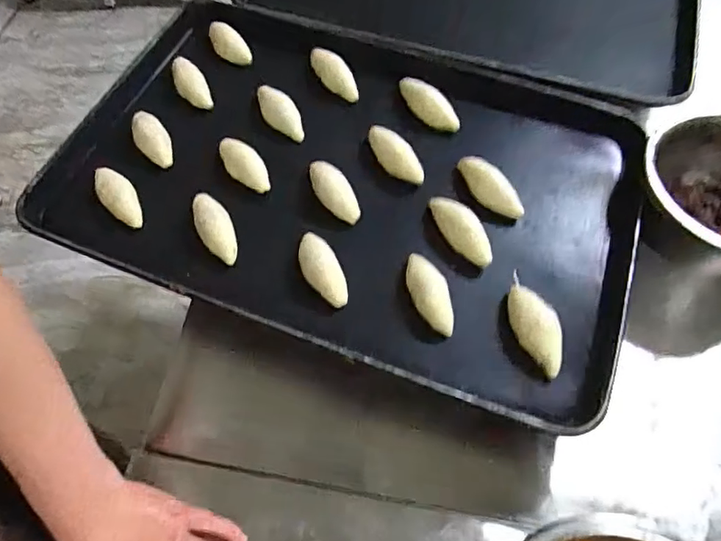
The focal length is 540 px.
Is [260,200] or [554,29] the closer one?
[260,200]

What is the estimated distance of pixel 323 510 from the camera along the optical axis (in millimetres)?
472

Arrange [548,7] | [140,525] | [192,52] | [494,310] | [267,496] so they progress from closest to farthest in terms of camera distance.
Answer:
[140,525] < [267,496] < [494,310] < [192,52] < [548,7]

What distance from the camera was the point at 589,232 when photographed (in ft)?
1.911

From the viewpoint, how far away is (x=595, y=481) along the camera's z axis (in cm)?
51.0

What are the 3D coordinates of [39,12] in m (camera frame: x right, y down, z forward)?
(-1.240, -0.997, 1.998)

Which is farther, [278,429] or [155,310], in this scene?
[155,310]

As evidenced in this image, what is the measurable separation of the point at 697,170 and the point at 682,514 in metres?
0.375

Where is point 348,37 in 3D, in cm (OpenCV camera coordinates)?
(-1.6, -30.0, 69.5)

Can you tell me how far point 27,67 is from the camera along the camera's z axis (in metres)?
1.879

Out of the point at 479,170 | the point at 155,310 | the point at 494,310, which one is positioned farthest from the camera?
the point at 155,310

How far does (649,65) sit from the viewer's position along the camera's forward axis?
3.964 feet

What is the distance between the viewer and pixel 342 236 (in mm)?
571

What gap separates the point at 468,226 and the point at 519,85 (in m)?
0.246

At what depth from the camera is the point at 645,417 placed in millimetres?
523

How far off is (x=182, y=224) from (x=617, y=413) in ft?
1.589

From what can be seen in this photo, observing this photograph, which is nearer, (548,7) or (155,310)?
(548,7)

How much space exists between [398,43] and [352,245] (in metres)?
0.307

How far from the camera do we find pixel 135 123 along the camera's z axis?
589mm

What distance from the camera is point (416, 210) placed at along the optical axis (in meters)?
0.586

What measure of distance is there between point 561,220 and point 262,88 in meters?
0.375

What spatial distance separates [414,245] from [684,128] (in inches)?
13.14

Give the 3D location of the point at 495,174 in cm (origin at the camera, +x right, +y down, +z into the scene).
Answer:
(14.6, -10.4, 59.6)
